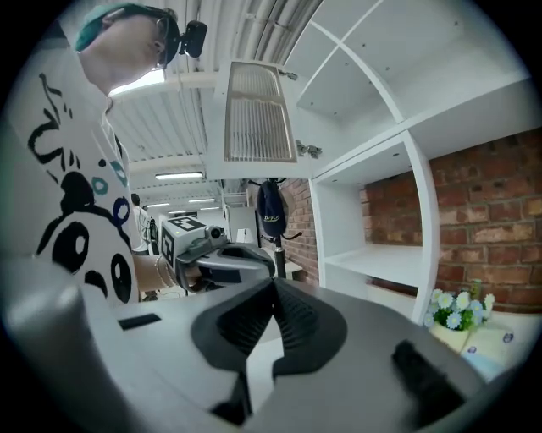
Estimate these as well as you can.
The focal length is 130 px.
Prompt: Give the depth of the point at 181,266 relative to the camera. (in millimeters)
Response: Approximately 146 mm.

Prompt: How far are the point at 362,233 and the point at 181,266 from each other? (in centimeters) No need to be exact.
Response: Approximately 55 cm.

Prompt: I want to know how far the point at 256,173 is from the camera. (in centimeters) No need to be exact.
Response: Approximately 33 cm.

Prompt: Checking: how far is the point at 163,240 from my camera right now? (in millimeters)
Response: Approximately 170 mm.

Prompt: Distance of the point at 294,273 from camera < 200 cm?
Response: Yes.

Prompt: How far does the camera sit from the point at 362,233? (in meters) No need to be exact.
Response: Approximately 0.43 m.

